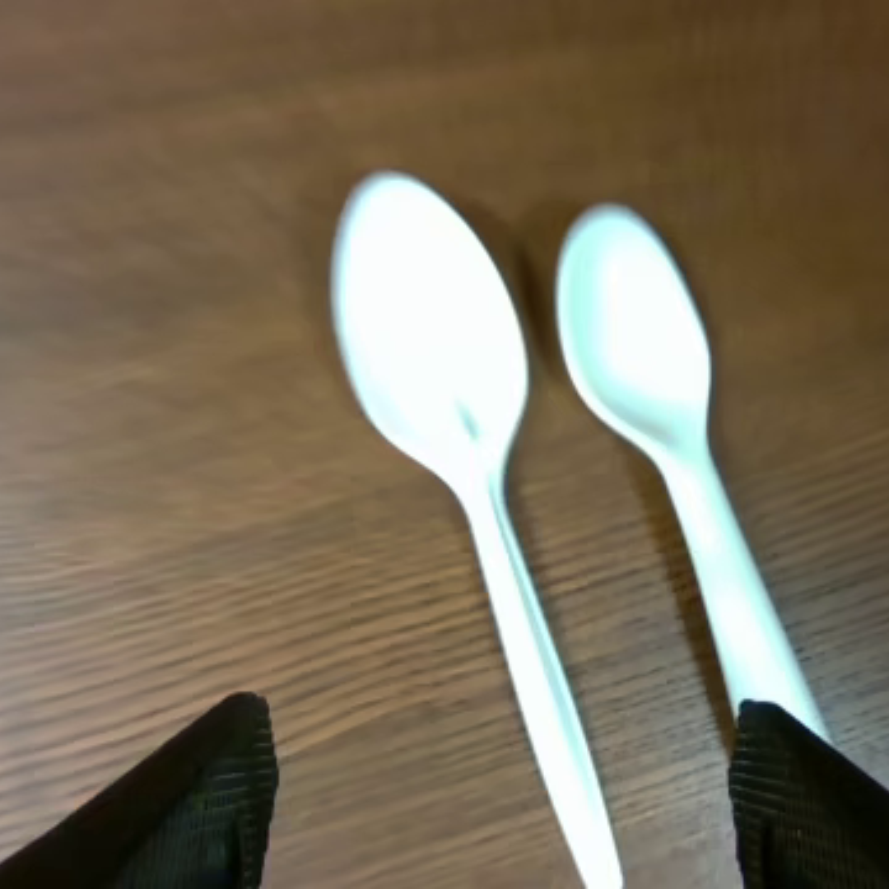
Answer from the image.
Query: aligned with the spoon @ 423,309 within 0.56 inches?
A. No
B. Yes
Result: A
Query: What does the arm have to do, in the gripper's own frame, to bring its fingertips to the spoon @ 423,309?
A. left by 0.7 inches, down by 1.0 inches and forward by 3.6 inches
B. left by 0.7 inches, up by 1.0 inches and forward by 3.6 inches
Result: B
